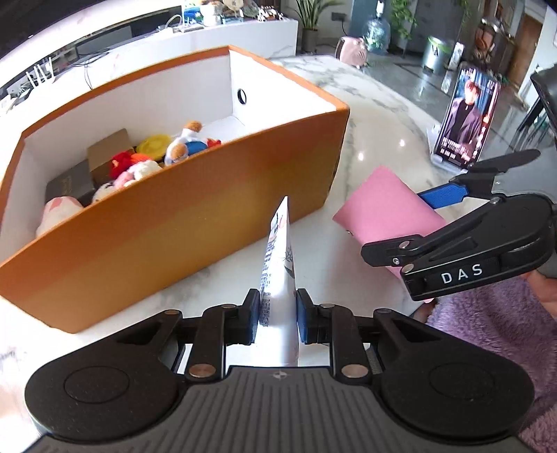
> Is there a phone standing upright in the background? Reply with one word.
Yes
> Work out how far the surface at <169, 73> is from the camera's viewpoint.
25.3 cm
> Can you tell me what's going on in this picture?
A black gripper holds a slim white item over a white table, beside an open brown box with small colorful toys inside and another black gripper at the right.
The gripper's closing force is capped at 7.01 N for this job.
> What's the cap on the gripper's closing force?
7.01 N
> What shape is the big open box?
Rectangular
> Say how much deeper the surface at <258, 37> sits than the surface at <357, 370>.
133.6 cm
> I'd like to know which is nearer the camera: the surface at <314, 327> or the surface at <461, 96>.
the surface at <314, 327>
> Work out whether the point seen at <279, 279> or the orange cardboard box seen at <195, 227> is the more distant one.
the orange cardboard box
